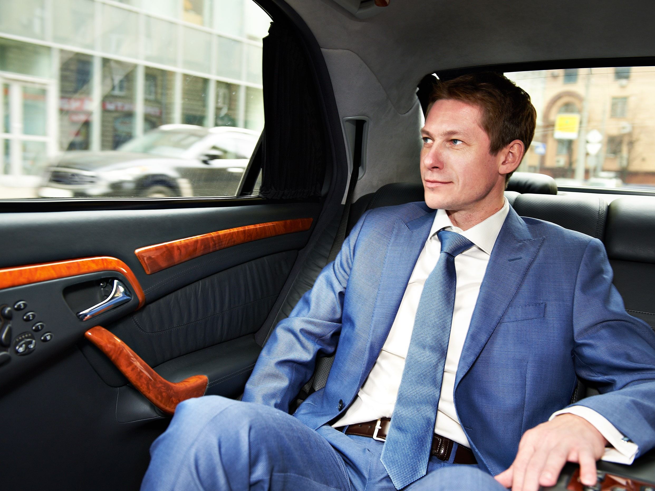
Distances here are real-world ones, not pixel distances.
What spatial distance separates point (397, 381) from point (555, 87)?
64.5 inches

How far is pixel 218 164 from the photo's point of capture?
6.64ft

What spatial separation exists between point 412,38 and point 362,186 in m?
0.64

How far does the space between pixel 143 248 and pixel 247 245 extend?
0.46 meters

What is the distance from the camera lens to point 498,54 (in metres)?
2.07

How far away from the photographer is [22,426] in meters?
1.25

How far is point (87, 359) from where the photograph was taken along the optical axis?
140cm

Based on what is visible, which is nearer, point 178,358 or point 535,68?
point 178,358

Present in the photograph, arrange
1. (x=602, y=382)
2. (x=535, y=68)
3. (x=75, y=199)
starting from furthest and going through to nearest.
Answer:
(x=535, y=68) > (x=75, y=199) > (x=602, y=382)

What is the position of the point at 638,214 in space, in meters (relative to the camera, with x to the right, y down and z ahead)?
(1.00, -0.10, 1.63)

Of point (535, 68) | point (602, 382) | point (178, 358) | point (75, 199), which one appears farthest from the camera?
point (535, 68)

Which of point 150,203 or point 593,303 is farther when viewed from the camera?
point 150,203

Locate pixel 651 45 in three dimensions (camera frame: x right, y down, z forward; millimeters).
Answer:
(1146, -706, 1800)

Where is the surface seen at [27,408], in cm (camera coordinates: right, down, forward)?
(-74, 40, 126)

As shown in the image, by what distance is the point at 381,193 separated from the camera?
199 cm

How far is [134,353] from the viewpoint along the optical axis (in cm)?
149

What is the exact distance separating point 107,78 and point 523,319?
1.46m

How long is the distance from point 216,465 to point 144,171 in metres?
1.18

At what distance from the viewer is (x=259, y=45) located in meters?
1.95

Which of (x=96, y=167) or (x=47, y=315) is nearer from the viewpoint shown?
(x=47, y=315)

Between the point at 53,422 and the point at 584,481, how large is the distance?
48.4 inches

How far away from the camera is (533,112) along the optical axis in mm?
1545

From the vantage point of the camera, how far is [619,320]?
1209 mm
